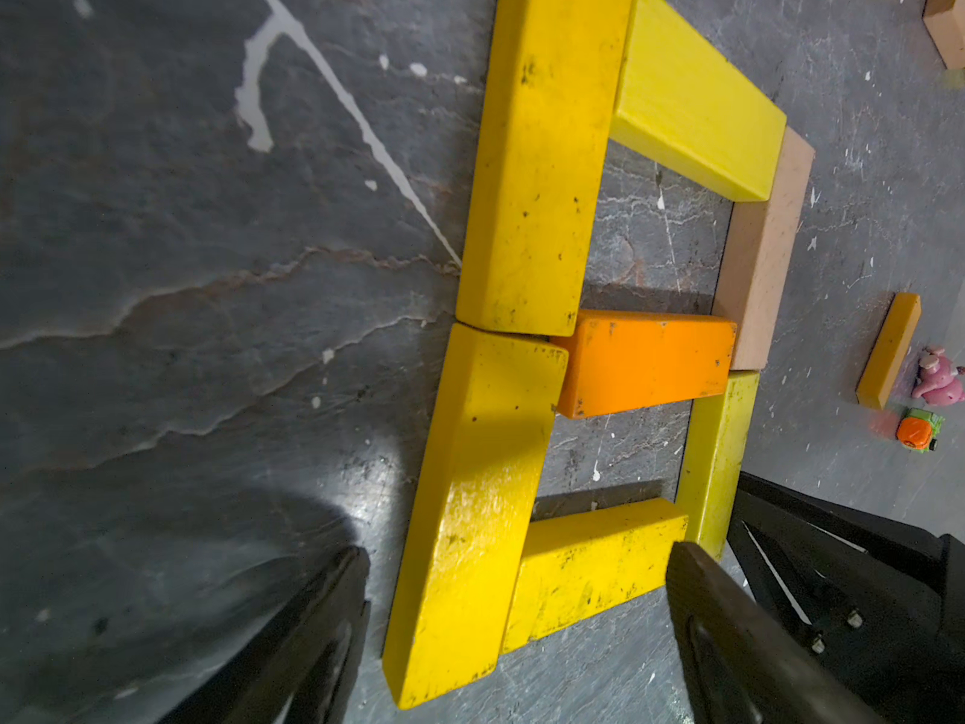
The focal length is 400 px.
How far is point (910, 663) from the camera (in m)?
0.135
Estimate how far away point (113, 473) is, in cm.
7.0
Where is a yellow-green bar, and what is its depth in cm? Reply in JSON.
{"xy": [720, 415], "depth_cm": 16.6}
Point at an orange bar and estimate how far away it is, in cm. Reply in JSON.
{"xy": [643, 360], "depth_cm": 12.8}
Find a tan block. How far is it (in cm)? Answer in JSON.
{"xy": [764, 222], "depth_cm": 15.5}
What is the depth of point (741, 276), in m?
0.161
